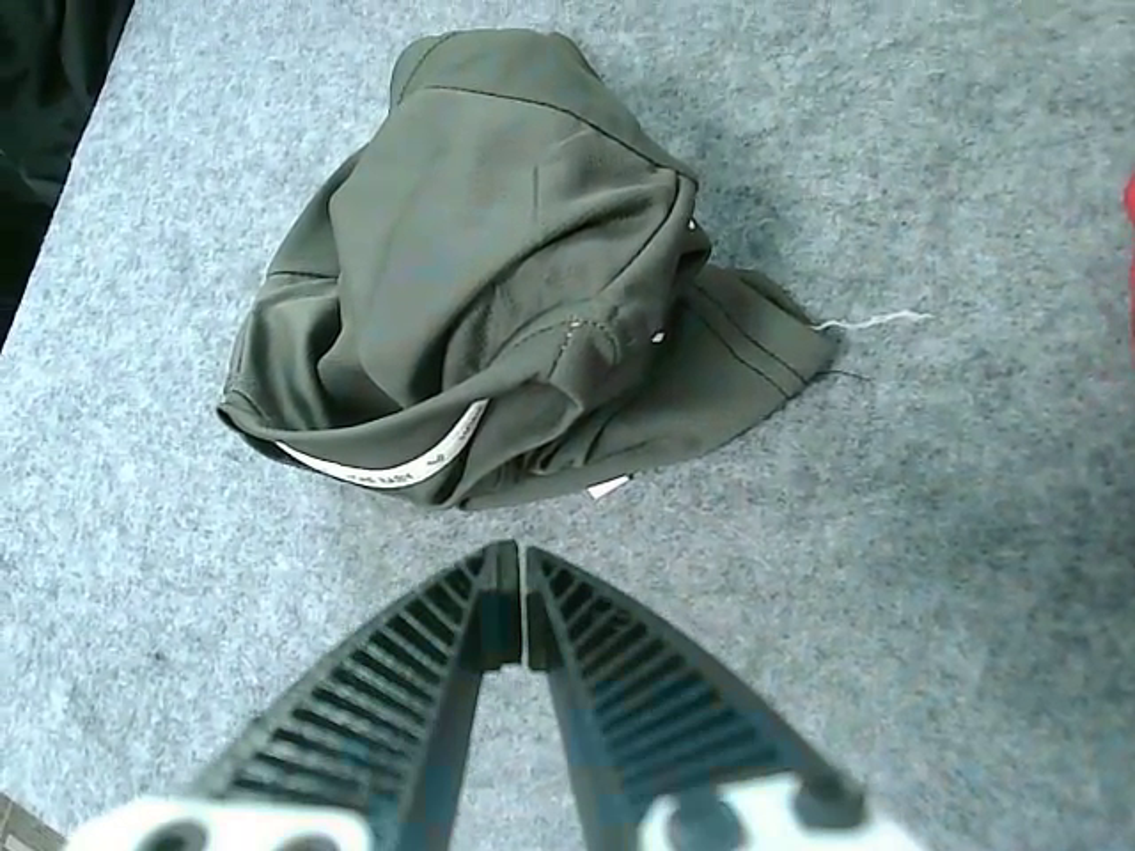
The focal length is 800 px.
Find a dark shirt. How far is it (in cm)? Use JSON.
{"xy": [497, 268], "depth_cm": 19.4}
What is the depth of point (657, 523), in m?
0.246
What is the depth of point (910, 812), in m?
0.202
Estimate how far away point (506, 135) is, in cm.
20.2
